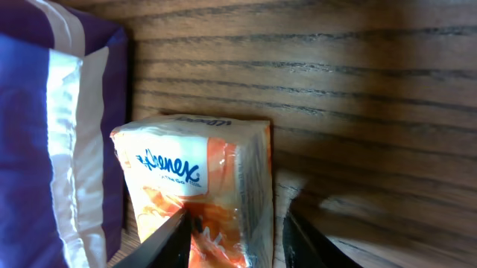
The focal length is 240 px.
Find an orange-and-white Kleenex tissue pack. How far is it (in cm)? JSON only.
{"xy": [194, 158], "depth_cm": 7.4}
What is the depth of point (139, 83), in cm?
10.5
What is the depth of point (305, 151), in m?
0.09
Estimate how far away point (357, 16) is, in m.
0.07
